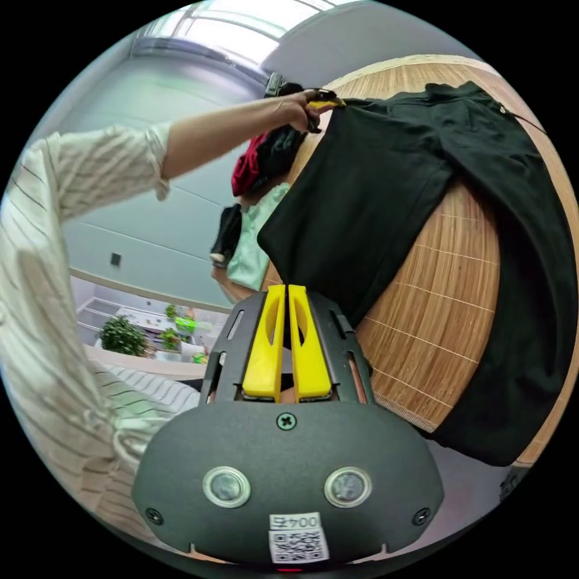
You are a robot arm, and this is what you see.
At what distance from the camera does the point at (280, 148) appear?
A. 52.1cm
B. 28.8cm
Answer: A.
